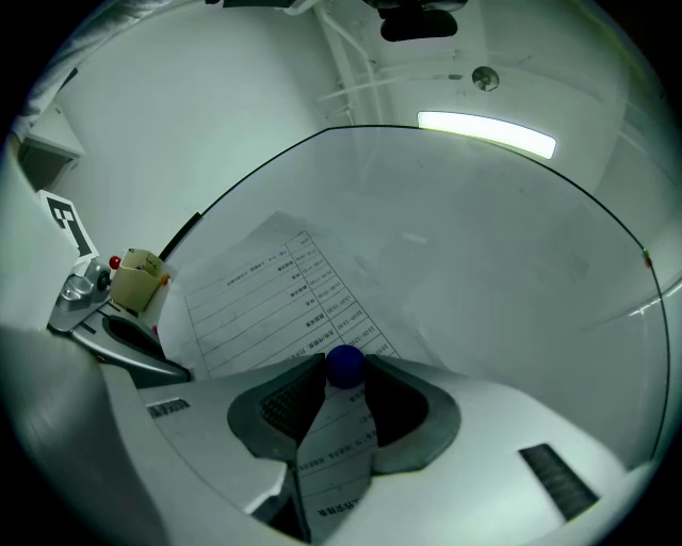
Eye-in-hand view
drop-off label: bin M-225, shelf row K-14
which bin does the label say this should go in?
it should go in bin M-225.
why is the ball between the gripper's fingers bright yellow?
it's not yellow, it's dark blue
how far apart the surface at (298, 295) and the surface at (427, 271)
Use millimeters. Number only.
123
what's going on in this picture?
a gripper is holding a small dark blue ball over a white table with a printed sheet on it, and another gripper is off to the left by a small yellowish box.
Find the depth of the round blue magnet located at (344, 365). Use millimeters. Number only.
100
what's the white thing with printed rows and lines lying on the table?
it's a sheet of paper with a printed table on it.
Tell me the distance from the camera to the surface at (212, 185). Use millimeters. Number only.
903
